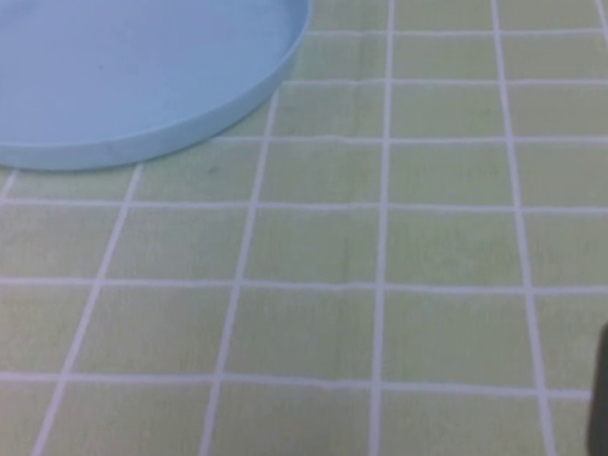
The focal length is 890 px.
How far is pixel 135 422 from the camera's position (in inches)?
10.76

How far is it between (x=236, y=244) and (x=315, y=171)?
0.050m

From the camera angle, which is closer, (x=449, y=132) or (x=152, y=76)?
(x=449, y=132)

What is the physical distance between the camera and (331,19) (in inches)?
17.47

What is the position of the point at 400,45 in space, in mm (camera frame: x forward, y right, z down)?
(423, 46, -87)

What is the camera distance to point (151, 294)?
31.3 cm

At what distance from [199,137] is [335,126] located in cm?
5.7

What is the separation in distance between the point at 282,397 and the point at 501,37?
8.91 inches

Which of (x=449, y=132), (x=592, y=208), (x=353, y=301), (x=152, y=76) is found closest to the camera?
(x=353, y=301)

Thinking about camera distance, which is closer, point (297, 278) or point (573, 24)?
point (297, 278)

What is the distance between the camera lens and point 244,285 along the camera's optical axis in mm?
313

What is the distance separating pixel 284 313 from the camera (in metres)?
0.302

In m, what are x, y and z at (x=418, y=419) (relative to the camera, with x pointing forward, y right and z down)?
(0.267, 0.034, 0.057)

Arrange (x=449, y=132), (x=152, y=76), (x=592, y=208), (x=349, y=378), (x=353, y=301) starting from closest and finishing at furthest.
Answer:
1. (x=349, y=378)
2. (x=353, y=301)
3. (x=592, y=208)
4. (x=449, y=132)
5. (x=152, y=76)

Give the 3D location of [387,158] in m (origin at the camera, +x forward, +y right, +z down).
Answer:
(0.361, 0.034, -0.028)

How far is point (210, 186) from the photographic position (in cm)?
35.4

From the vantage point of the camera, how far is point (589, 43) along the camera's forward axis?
41.4 cm

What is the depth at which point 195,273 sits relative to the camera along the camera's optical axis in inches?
12.56

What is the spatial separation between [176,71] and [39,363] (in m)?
0.169

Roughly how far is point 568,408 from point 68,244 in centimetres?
18.6

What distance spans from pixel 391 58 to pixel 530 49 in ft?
0.210

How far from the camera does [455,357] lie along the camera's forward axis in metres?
0.284

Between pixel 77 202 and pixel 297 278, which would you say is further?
pixel 77 202
